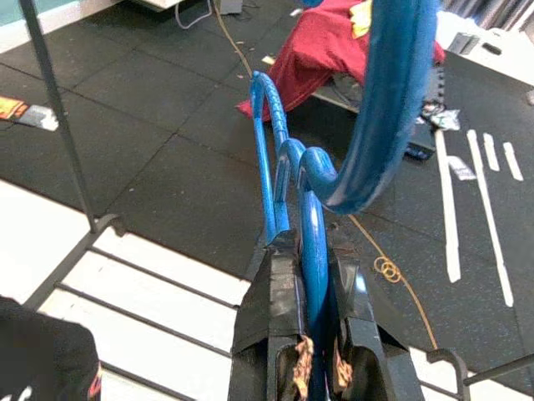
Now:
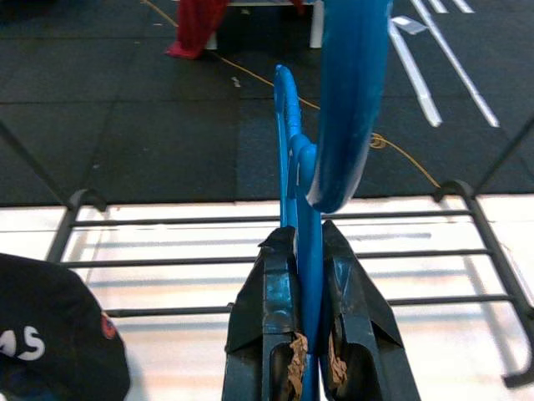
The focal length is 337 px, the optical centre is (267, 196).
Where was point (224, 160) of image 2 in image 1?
[248, 234]
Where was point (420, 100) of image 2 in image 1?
[446, 248]
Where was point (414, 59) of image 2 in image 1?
[454, 205]
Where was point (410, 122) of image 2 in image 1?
[430, 267]
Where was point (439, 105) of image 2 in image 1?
[462, 261]
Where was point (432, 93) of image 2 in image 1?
[460, 245]
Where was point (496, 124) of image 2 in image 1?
[511, 304]
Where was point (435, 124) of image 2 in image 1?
[452, 278]
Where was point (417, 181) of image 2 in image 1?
[417, 333]
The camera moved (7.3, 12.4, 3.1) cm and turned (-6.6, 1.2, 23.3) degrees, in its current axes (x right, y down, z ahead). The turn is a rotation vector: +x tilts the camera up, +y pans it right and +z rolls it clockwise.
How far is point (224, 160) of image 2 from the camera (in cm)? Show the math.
In image 1: (248, 234)
Lens distortion: small
With the camera's turn undone = (248, 234) rotated by (6.6, -1.2, -23.3) degrees = (250, 202)
Parallax in y = 202 - 160 = 42 px
Pixels from centre = 202 - 196 = 6 px
Depth = (focal length * move down - pixels from centre * move ahead) / parallax = (337 * 12.4 - 6 * 3.1) / 42 = (4178.8 - 18.6) / 42 = 4160.2 / 42 = 99.1 cm
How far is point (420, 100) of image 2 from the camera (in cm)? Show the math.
In image 1: (446, 248)
Lens distortion: small
With the camera's turn undone = (446, 248) rotated by (6.6, -1.2, -23.3) degrees = (436, 137)
Parallax in y = 137 - 100 = 37 px
Pixels from centre = 137 - 196 = -59 px
Depth = (focal length * move down - pixels from centre * move ahead) / parallax = (337 * 12.4 - (-59) * 3.1) / 37 = (4178.8 - (-182.9)) / 37 = 4361.7 / 37 = 117.9 cm
